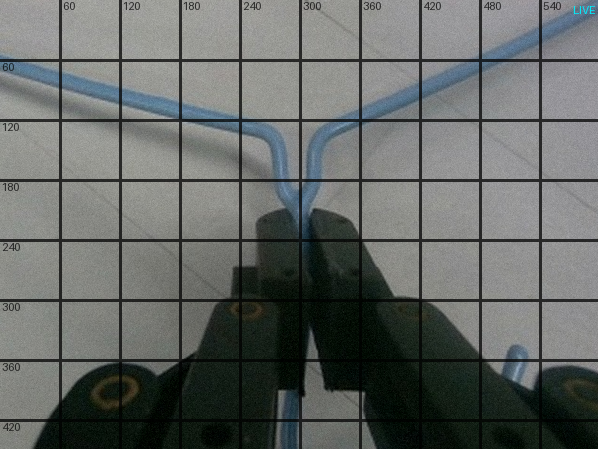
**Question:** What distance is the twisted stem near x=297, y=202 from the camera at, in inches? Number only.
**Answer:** 4.1

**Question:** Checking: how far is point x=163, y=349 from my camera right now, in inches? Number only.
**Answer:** 5.0

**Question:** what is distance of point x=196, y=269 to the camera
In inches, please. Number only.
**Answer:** 5.1

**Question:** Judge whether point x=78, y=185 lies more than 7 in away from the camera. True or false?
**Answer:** false

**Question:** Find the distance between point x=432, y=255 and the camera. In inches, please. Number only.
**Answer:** 5.2

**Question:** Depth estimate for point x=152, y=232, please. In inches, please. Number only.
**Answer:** 5.1

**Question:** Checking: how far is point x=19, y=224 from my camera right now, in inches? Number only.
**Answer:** 5.0

